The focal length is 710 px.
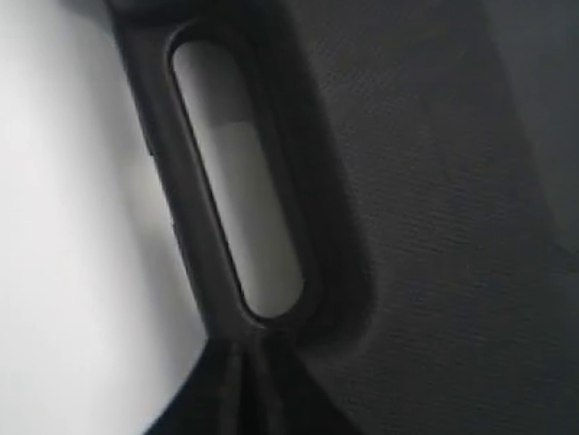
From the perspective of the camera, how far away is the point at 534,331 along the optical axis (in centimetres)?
21.1

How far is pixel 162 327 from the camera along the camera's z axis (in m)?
0.244

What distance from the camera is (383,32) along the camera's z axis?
204mm

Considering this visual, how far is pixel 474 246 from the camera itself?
8.15 inches

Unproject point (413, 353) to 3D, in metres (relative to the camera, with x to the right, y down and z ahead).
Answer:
(0.035, 0.038, 0.202)

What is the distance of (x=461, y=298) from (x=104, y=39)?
144 mm

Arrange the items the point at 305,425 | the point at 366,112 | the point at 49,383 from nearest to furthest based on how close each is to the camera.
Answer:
the point at 305,425
the point at 366,112
the point at 49,383

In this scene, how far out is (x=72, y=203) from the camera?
0.781 ft

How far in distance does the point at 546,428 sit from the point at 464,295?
0.046m

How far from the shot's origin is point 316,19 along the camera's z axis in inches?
7.87

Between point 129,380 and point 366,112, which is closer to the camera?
point 366,112

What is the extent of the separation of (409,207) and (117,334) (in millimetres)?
109

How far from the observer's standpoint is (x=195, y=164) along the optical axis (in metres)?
0.210

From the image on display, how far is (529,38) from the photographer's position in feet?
0.708

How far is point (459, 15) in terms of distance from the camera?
0.686 ft

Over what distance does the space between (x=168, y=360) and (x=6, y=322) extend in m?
0.056

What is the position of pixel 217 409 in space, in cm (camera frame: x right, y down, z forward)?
(-0.9, 2.4, 8.8)

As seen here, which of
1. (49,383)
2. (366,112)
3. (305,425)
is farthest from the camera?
(49,383)

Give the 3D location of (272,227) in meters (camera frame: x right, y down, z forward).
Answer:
(-0.006, 0.004, 0.252)

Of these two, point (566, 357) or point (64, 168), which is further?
point (64, 168)

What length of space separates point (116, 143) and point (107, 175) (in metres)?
0.011

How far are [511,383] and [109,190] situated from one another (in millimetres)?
141

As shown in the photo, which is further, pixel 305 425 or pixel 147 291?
pixel 147 291
